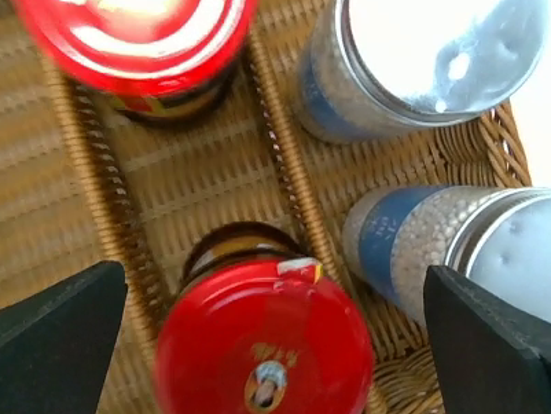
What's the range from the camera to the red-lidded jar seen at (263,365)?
Looks like 16.1 cm.
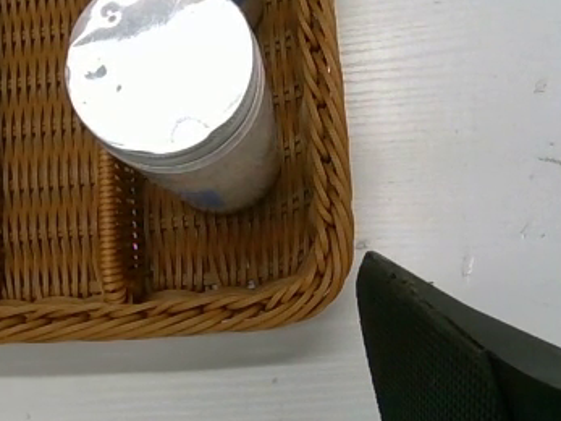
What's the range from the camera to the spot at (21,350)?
Looks like 33.1 cm.
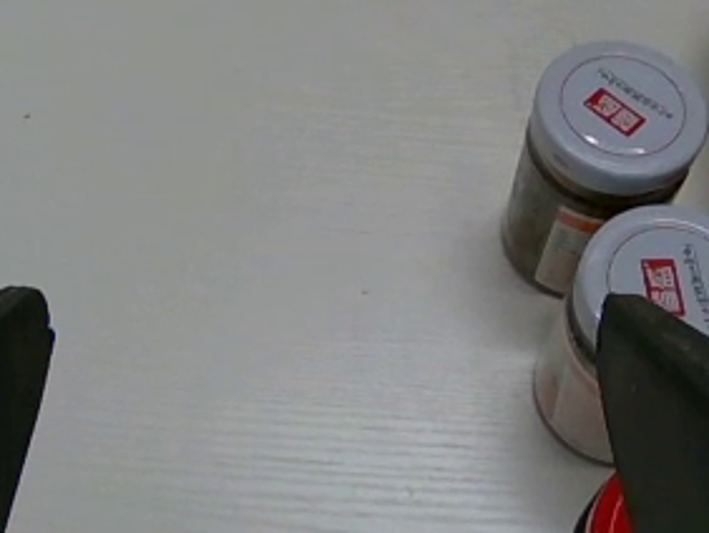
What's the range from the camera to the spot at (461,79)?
Looks like 47.1 cm.
